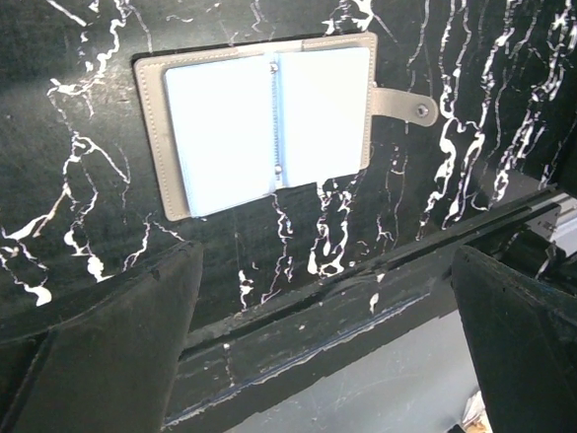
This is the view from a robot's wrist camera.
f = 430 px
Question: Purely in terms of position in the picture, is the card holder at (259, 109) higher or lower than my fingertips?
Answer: higher

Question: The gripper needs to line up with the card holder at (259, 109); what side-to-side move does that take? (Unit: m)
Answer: 0.04 m to the left

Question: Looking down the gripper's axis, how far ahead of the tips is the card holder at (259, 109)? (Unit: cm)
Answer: 13 cm

